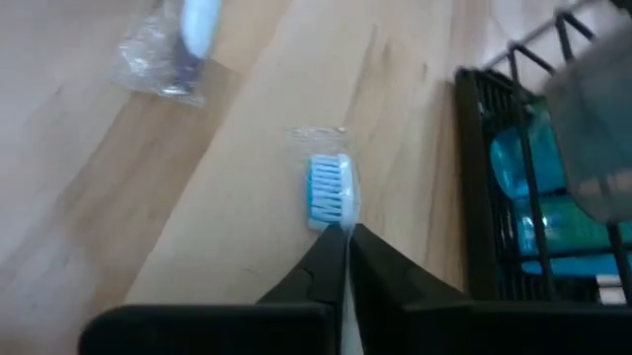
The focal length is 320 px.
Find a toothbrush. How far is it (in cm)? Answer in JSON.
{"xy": [332, 196], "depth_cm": 11.4}
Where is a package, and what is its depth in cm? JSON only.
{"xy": [168, 42], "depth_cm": 10.9}
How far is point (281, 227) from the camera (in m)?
0.109
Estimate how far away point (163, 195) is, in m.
0.094
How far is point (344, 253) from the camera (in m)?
0.083
